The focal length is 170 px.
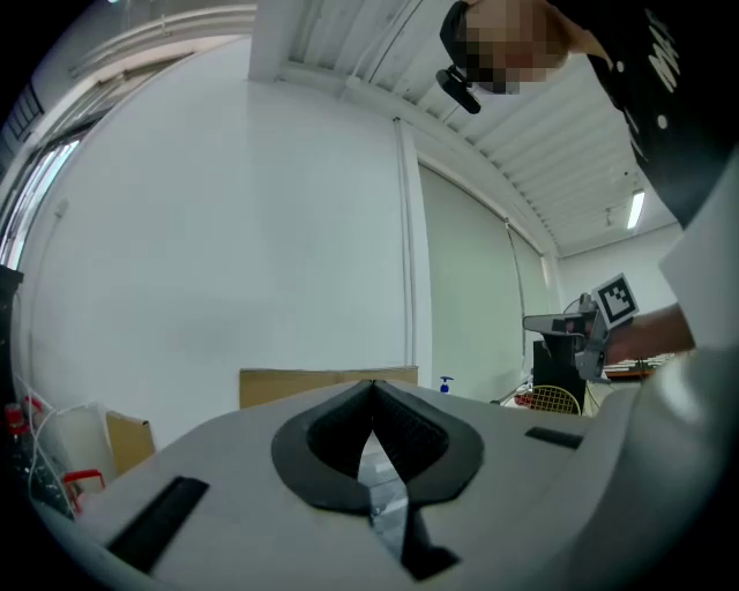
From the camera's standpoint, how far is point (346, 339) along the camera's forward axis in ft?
1.921

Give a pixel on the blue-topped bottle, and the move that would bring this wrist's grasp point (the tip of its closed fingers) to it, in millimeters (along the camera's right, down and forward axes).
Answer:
[445,387], offset (266, 286, 455)

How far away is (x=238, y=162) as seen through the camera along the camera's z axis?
0.506 metres

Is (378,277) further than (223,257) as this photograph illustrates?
Yes

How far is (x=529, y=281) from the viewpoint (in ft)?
6.417

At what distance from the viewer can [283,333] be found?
50.2 cm

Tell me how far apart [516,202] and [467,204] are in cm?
108.7

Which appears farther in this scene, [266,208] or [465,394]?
[465,394]

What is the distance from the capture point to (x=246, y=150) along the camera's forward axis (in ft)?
1.716

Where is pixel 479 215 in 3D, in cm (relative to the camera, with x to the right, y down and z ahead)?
(114.4, -83.6, 155.3)

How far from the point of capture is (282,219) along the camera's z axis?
22.03 inches

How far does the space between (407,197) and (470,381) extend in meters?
1.261

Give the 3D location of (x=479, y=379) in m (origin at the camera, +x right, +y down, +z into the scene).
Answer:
(0.828, 0.639, 1.116)

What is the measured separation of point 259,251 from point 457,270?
1205mm

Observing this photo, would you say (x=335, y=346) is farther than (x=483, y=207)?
No

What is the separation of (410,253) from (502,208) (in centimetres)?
196.9

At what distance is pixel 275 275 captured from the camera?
0.522 meters

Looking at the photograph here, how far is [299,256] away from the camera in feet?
1.860
